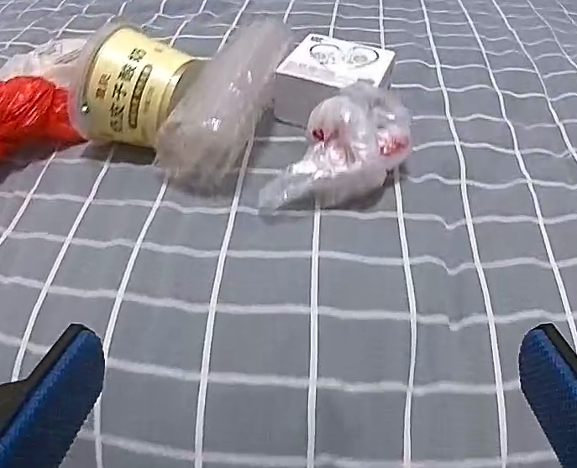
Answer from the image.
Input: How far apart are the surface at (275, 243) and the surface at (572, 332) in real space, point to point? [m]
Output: approx. 0.169 m
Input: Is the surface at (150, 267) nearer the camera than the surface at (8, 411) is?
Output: no
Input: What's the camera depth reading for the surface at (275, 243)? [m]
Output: approx. 0.284 m
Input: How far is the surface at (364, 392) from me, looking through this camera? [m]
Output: approx. 0.227 m
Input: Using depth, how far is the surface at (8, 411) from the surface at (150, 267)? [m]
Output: approx. 0.194 m
